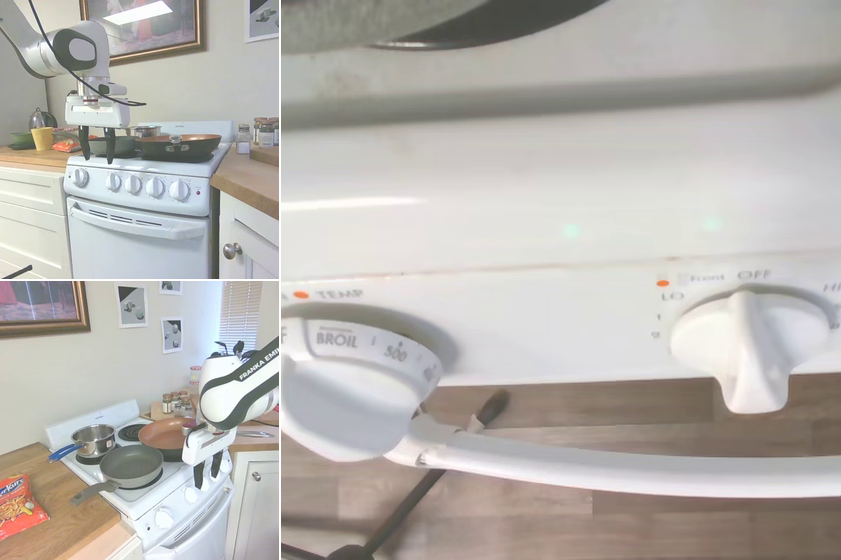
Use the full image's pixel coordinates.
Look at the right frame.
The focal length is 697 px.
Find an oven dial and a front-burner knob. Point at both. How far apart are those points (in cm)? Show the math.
Oven dial: at (330, 392), depth ≈ 21.0 cm
Front-burner knob: at (752, 345), depth ≈ 20.0 cm
Difference in the image plane ≈ 12.5 cm
Depth difference = 21.0 - 20.0 = 1.0 cm
Total distance = √(difference in the image plane² + depth difference²) = √(12.5² + 1.0²) = 12.5 cm
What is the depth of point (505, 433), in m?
1.108
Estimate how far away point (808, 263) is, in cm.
19.5
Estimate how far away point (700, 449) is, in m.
1.091
